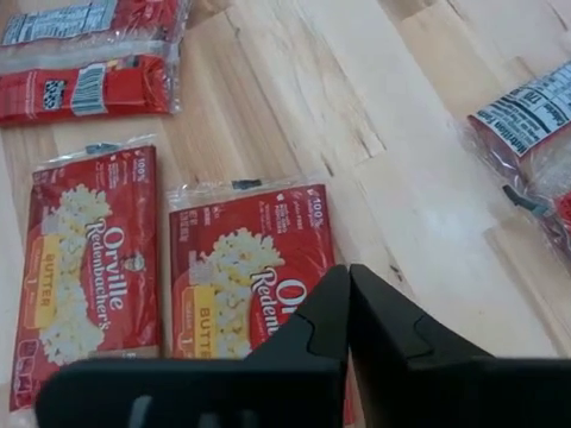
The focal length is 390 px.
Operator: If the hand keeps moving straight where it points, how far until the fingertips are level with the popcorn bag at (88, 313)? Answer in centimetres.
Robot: 10.7cm
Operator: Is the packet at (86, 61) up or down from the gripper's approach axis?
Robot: up
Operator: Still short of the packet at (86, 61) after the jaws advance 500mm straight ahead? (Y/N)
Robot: N
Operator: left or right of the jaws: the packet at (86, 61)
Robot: left
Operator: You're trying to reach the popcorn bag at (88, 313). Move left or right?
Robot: left
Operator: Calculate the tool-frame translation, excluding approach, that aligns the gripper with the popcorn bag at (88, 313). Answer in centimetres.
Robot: left: 15.0cm, down: 8.6cm
